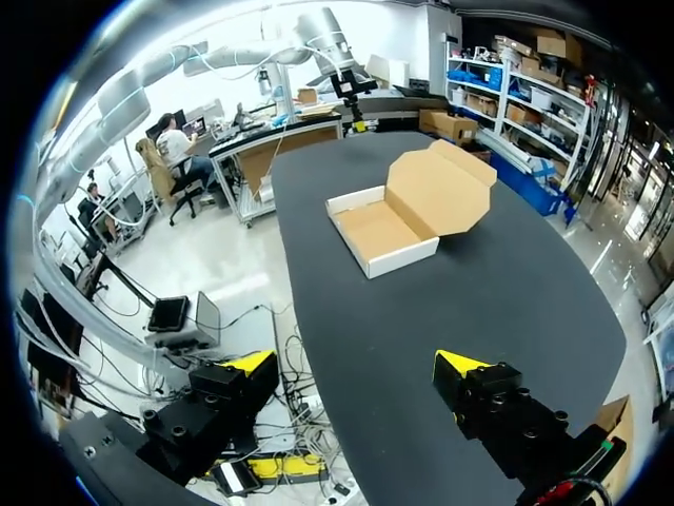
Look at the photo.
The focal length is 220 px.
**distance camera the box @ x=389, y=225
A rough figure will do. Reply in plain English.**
Looking through the camera, the box @ x=389, y=225 is about 454 millimetres away.

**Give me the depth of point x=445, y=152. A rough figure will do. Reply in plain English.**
Point x=445, y=152 is at a depth of 405 millimetres.

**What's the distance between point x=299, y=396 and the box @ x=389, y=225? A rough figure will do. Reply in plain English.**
A string stretched from point x=299, y=396 to the box @ x=389, y=225 would measure 808 millimetres.

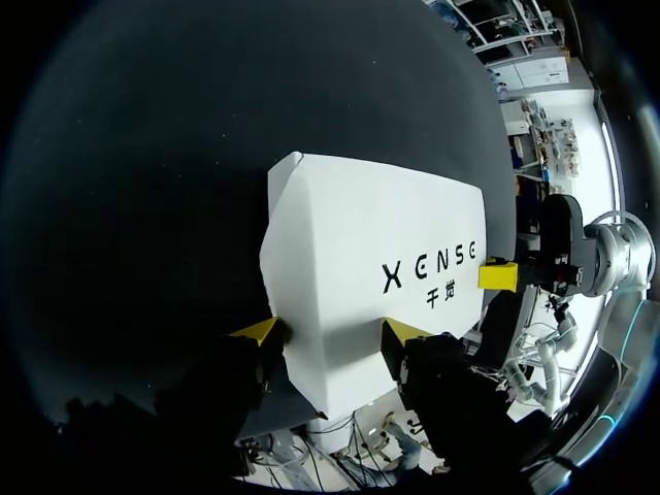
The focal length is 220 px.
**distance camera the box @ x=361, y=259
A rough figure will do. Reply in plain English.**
Looking through the camera, the box @ x=361, y=259 is about 106 millimetres away.

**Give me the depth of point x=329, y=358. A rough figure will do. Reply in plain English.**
Point x=329, y=358 is at a depth of 98 millimetres.

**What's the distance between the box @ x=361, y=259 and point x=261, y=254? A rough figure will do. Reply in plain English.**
A string stretched from the box @ x=361, y=259 to point x=261, y=254 would measure 53 millimetres.

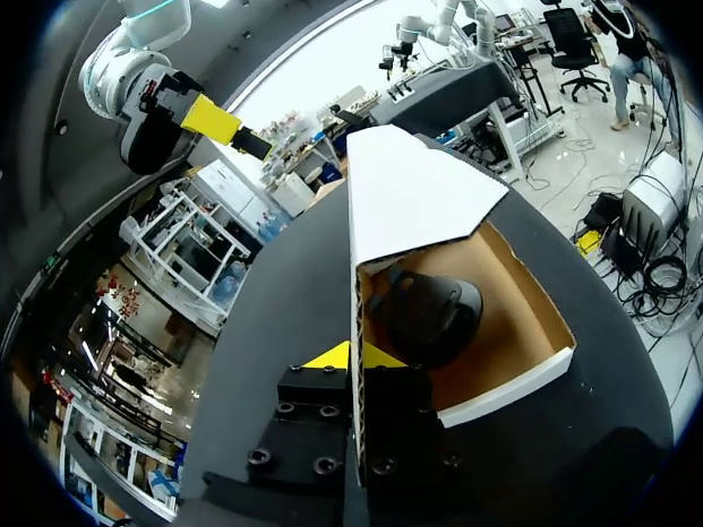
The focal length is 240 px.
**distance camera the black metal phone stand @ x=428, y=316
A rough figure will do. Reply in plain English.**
Looking through the camera, the black metal phone stand @ x=428, y=316 is about 178 millimetres away.

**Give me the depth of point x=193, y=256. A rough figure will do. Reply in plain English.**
Point x=193, y=256 is at a depth of 2759 millimetres.

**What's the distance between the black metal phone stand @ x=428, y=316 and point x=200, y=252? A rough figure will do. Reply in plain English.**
A string stretched from the black metal phone stand @ x=428, y=316 to point x=200, y=252 would measure 3492 millimetres.

